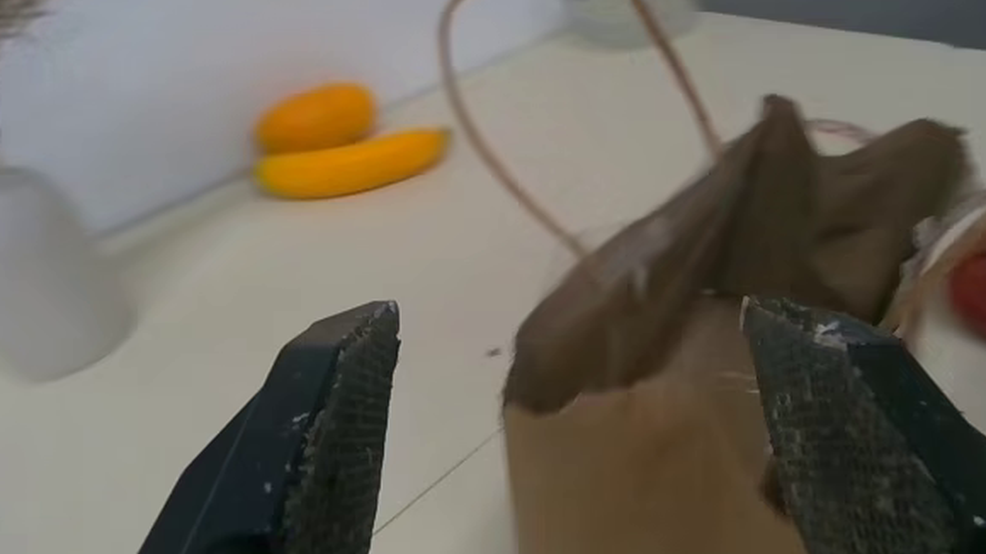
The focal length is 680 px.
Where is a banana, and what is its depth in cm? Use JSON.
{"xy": [379, 162], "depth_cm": 56.8}
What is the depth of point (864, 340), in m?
0.08
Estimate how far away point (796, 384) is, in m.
0.09
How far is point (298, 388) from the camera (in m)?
0.07
